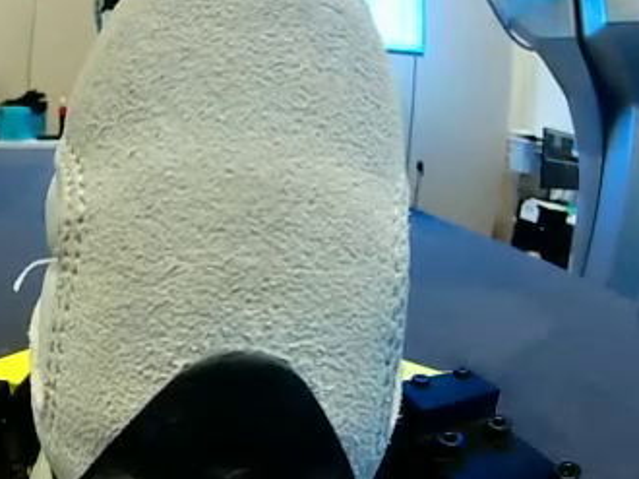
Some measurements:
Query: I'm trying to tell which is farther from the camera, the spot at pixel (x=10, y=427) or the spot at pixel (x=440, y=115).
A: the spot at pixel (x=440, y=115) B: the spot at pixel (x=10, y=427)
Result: A
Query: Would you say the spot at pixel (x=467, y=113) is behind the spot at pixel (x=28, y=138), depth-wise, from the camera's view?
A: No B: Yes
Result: B
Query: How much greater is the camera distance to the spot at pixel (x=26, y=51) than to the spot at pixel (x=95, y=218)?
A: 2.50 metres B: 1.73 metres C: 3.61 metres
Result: B
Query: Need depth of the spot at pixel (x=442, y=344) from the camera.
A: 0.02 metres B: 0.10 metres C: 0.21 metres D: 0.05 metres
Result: C
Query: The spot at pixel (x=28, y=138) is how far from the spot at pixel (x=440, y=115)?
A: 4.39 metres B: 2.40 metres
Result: B
